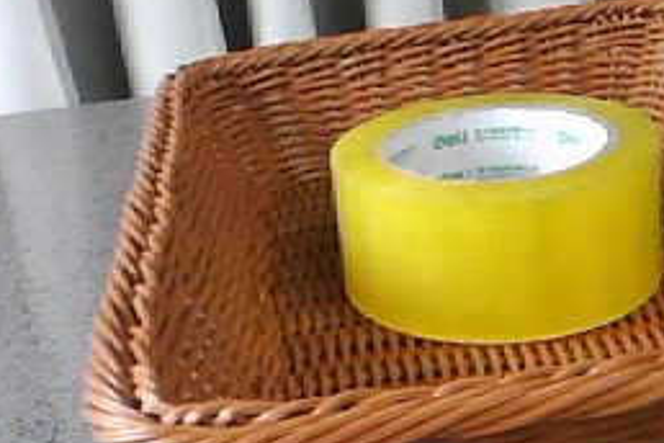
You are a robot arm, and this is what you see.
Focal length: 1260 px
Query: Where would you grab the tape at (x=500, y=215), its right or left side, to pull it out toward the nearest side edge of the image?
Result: right
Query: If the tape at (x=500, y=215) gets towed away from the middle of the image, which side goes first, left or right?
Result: right
